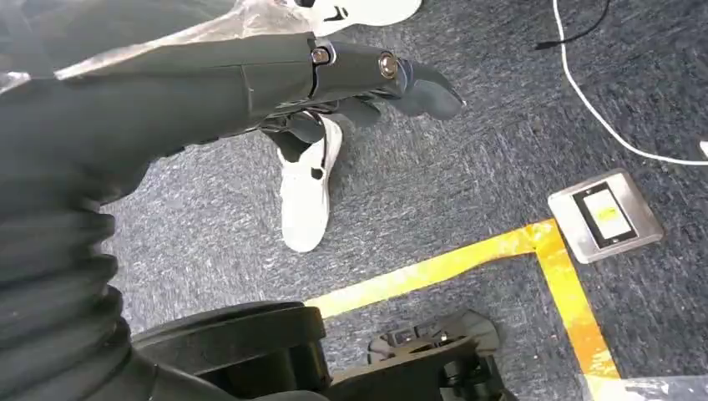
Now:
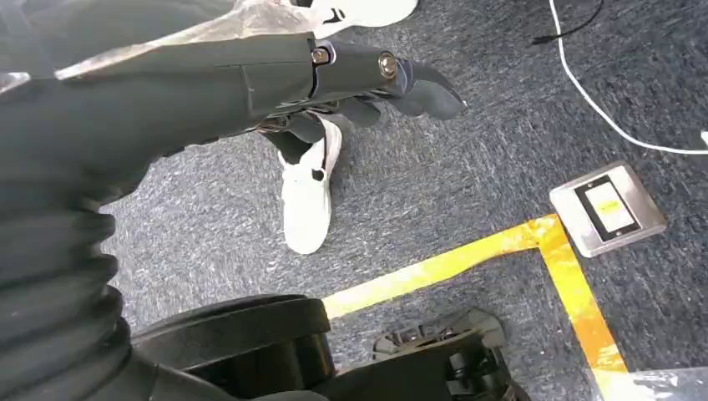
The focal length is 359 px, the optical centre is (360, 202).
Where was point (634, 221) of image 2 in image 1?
[631, 229]
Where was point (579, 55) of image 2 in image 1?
[581, 61]
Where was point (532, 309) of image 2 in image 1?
[527, 313]
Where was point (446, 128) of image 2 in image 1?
[446, 130]
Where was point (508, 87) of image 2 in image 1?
[509, 90]
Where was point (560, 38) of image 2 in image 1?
[563, 43]
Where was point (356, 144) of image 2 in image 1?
[355, 144]
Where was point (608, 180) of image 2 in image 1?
[606, 187]
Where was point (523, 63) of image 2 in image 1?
[525, 67]
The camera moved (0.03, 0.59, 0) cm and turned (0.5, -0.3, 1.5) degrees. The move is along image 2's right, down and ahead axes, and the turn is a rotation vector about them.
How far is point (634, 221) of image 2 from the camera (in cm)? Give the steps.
Same point in image 1: (631, 229)
Lens distortion: small
Without the rotation = (631, 229) rotated by (-0.5, 0.3, -1.5) degrees = (635, 225)
Shift in y = 225 - 221 = 4 px, too small to triangulate
Depth: about 51.4 cm
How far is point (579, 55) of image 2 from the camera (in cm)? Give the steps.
Same point in image 1: (581, 61)
Lens distortion: small
Without the rotation = (581, 61) rotated by (-0.5, 0.3, -1.5) degrees = (579, 58)
Shift in y = 58 - 55 = 3 px, too small to triangulate
Depth: about 59.4 cm
